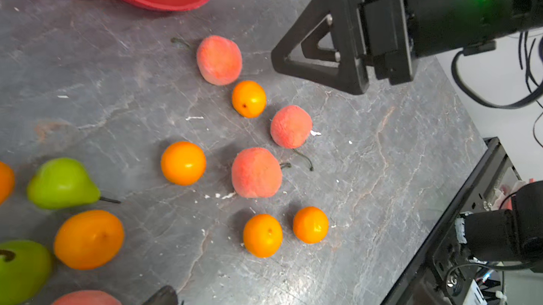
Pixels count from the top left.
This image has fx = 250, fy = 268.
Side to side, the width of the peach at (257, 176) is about 4.2 cm.
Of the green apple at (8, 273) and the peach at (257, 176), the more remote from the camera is the peach.
